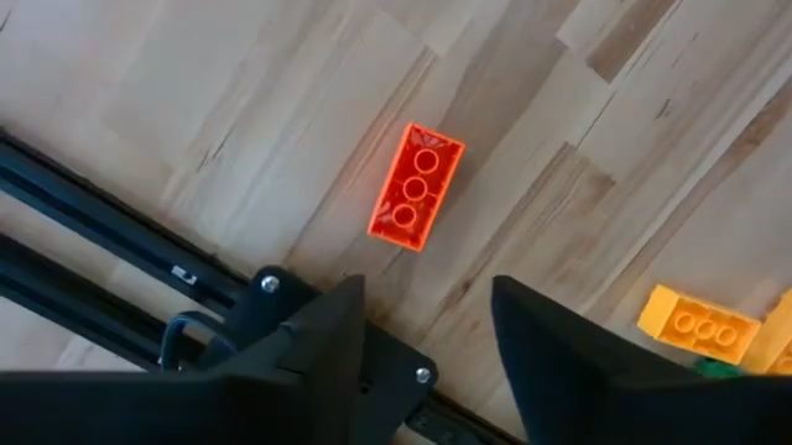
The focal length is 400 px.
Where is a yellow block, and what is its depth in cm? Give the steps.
Pixel: (686, 322)
Edges: (645, 307), (750, 344)
Span in the image = √((750 − 645)² + (344 − 307)²) = 111 px
True span ≈ 6.8 cm
Distance = focal length × true span ÷ span in the image = 400 × 6.8 ÷ 111 = 24.5 cm
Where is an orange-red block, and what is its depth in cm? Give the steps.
Pixel: (430, 152)
Edges: (394, 243), (437, 132)
Span in the image = √((437 − 394)² + (243 − 132)²) = 119 px
True span ≈ 6.4 cm
Distance = focal length × true span ÷ span in the image = 400 × 6.4 ÷ 119 = 21.5 cm
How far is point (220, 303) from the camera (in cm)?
23.1
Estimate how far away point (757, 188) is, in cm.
25.8
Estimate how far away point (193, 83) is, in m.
0.22
